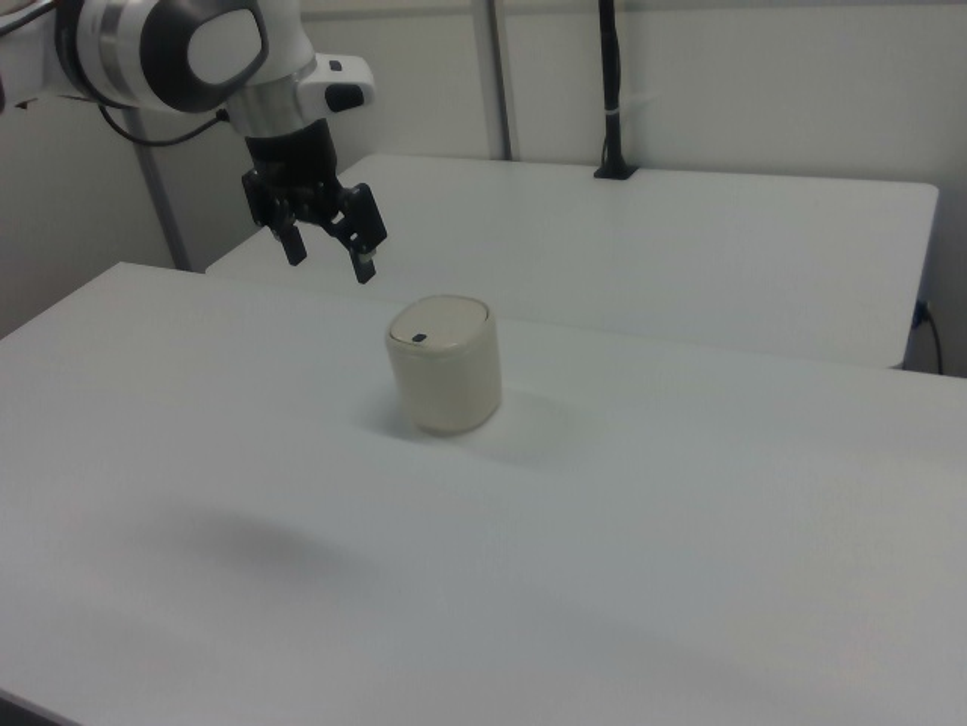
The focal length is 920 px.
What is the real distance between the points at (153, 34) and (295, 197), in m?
0.237
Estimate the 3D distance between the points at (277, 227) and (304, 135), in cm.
13.3
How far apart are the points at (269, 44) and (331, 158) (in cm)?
12.4
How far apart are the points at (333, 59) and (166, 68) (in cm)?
18.9
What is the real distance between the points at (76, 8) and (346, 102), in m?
0.220
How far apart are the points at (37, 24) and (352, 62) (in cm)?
25.3
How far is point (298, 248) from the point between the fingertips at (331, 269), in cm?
4.6
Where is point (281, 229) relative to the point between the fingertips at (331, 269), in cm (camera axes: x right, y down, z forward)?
-4.6, -3.9, -1.9
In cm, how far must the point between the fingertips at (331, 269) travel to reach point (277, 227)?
6.8
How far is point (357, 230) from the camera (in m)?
0.850
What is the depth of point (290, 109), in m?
0.779
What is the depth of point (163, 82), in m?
0.669
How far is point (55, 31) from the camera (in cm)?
69.8
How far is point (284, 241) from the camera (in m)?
0.927
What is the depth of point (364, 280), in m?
0.902
